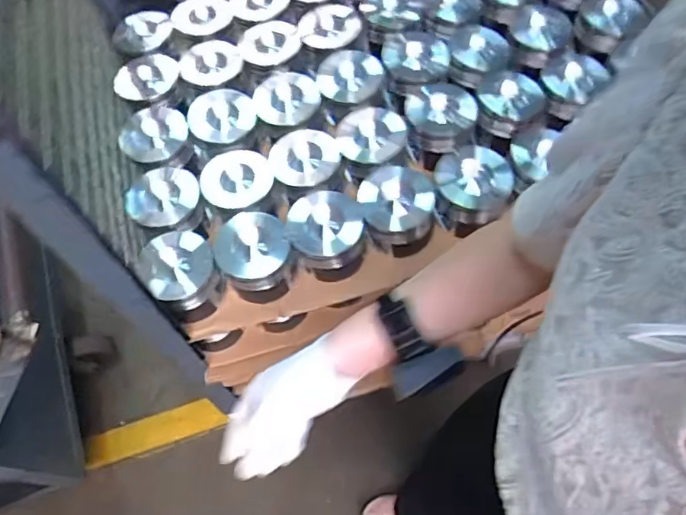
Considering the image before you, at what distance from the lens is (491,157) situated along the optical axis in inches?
33.40

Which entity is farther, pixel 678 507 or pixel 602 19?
pixel 602 19

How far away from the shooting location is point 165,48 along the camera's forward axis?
1070 millimetres

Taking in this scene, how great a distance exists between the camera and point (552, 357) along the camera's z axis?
33.7cm

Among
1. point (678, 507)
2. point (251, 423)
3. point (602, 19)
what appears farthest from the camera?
point (602, 19)

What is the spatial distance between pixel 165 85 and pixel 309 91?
0.272m

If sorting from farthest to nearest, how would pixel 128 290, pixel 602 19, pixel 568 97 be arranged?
1. pixel 602 19
2. pixel 568 97
3. pixel 128 290

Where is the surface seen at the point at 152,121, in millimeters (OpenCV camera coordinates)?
(-332, -238, 957)

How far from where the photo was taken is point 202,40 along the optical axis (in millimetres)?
1062

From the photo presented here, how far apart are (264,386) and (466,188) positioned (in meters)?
0.459

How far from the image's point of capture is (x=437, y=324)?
51.1cm

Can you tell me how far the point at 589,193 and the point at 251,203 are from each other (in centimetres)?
62.0

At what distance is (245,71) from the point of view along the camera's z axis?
1.016 meters

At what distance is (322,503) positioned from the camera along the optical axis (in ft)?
4.611

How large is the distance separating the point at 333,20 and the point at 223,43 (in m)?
0.212

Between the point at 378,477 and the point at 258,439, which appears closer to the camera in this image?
the point at 258,439

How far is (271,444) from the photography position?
22.38 inches

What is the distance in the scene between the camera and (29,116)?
1.922 feet

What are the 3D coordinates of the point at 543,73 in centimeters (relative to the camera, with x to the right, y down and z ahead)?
(35.5, -32.7, 97.4)

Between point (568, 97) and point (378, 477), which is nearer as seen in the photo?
point (568, 97)

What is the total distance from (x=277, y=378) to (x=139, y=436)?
1105mm

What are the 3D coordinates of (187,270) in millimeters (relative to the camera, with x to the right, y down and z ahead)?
(-237, 20, 839)

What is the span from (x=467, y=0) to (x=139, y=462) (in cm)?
136.1
